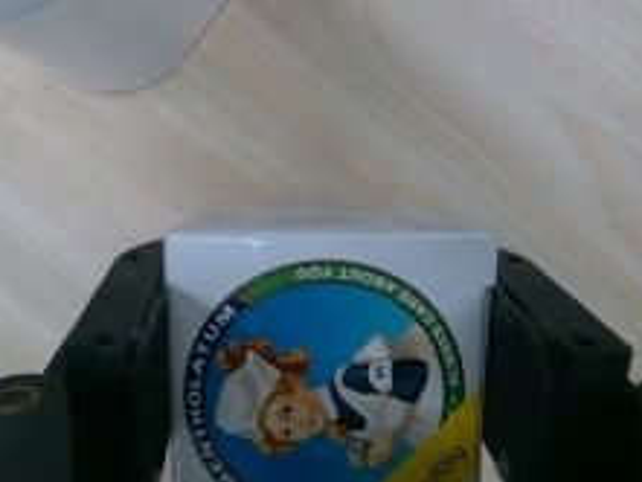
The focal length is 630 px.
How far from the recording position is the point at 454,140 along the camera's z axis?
19.1 cm

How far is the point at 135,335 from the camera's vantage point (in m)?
0.071

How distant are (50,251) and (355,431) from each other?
0.136 m

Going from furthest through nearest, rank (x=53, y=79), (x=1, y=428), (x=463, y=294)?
(x=53, y=79), (x=463, y=294), (x=1, y=428)

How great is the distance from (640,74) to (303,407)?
163 mm

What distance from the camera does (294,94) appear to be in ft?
0.614

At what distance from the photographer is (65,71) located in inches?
7.16

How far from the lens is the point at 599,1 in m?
0.191

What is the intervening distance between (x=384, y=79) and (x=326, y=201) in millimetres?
39

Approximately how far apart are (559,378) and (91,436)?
0.053 metres

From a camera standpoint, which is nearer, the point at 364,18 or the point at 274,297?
the point at 274,297

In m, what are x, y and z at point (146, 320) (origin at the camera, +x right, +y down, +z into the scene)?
(-0.021, 0.010, 0.075)

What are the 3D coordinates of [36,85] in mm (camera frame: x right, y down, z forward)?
(-85, -46, 182)

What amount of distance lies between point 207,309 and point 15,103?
0.137 meters

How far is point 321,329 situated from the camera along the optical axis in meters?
0.080

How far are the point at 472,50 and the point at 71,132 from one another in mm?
121

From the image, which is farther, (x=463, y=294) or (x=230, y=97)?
(x=230, y=97)

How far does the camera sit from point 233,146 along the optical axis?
18.7 centimetres

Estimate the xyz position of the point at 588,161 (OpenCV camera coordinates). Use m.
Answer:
(0.078, -0.023, 0.194)

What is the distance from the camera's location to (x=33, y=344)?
186 millimetres

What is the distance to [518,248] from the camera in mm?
194

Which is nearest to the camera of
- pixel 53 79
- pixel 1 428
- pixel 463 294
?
pixel 1 428

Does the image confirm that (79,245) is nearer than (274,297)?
No
